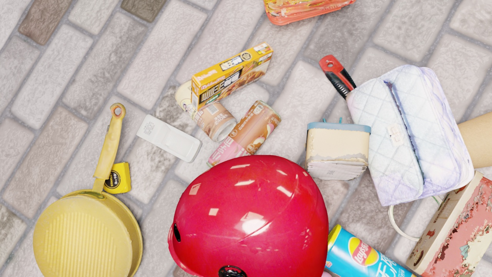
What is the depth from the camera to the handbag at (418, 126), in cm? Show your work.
Edges: (388, 71), (430, 196)
Real size parallel to the image plane: about 19.7 cm
Size in the image = sqrt((430 - 388)^2 + (196 - 71)^2) = 132 px
Focal length: about 350 px
Distance = focal length * real size / size in the image = 350 * 19.7 / 132 = 52.2 cm
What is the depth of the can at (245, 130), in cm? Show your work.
Edges: (263, 102), (210, 167)
Real size parallel to the image plane: about 14.9 cm
Size in the image = sqrt((263 - 210)^2 + (167 - 102)^2) = 84 px
Distance = focal length * real size / size in the image = 350 * 14.9 / 84 = 62.1 cm
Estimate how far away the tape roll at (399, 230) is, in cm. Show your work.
Edges: (391, 205), (439, 205)
Real size parallel to the image plane: about 7.9 cm
Size in the image = 439 - 391 = 48 px
Distance = focal length * real size / size in the image = 350 * 7.9 / 48 = 57.6 cm
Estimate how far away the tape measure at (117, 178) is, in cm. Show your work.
Edges: (117, 163), (117, 193)
Real size parallel to the image plane: about 5.9 cm
Size in the image = 193 - 163 = 30 px
Distance = focal length * real size / size in the image = 350 * 5.9 / 30 = 68.8 cm
